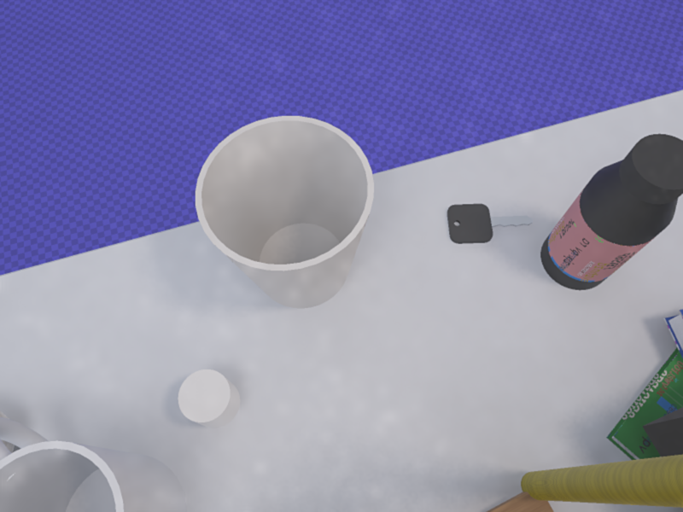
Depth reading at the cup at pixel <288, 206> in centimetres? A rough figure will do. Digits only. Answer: 33
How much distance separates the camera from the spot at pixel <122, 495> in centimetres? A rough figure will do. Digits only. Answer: 21
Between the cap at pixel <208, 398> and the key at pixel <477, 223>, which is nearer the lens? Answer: cap
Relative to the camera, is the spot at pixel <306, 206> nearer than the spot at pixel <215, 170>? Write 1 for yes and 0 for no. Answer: 0
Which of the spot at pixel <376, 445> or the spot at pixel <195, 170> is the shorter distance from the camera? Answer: spot at pixel <376, 445>
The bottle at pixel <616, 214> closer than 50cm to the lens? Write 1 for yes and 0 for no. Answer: 1
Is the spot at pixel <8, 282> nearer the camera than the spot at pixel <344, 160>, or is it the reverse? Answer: spot at pixel <344, 160>
